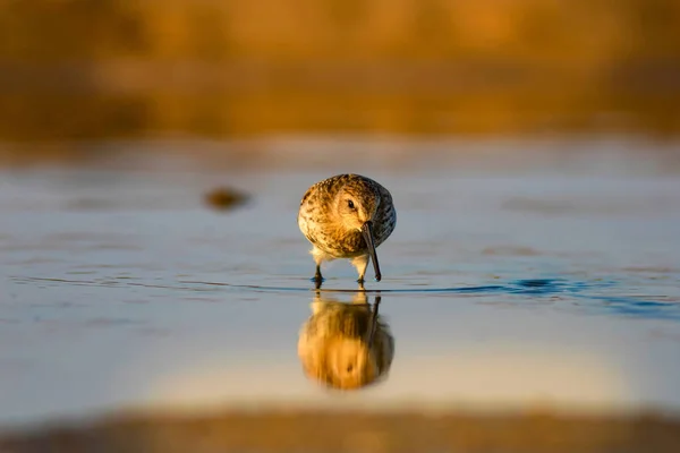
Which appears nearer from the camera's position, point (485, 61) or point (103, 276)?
point (103, 276)

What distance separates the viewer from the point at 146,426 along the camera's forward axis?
684 centimetres

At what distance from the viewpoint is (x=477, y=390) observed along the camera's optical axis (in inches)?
302

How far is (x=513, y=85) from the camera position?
40.4 metres

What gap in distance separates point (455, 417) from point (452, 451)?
666 millimetres

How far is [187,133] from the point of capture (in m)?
26.3

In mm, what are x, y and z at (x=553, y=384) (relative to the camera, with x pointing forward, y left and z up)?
(7812, -1176, -871)

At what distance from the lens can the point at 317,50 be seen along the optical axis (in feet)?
151

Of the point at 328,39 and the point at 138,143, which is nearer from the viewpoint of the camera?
the point at 138,143

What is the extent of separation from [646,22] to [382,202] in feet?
129

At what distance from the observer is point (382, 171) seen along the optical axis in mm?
19781

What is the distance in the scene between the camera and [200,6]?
4978cm

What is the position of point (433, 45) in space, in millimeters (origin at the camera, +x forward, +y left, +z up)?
(46719, -3079, 5953)

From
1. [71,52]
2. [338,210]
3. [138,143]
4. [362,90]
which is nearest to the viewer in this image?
[338,210]

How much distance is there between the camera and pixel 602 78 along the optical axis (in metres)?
43.0

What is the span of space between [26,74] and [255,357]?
35.1 meters

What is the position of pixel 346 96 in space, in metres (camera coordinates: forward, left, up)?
(36.06, -0.16, 3.30)

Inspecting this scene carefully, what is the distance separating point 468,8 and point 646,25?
629cm

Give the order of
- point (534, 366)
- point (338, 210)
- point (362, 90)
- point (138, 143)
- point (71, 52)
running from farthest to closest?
point (71, 52) → point (362, 90) → point (138, 143) → point (338, 210) → point (534, 366)

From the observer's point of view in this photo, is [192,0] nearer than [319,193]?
No

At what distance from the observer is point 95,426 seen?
685 cm

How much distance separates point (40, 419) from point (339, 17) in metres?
42.8

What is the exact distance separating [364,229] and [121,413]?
4063 mm
